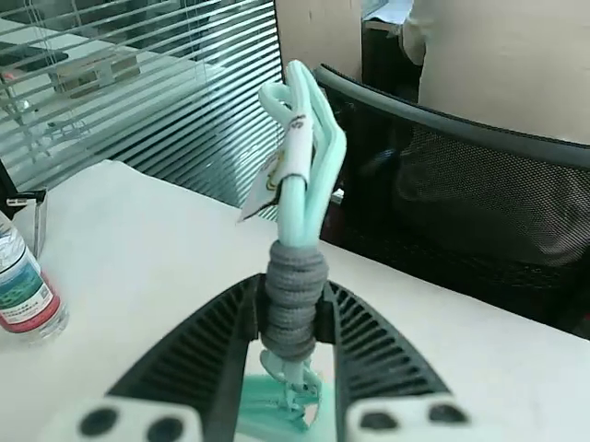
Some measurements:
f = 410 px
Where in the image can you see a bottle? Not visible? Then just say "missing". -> (23, 295)
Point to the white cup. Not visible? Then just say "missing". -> missing
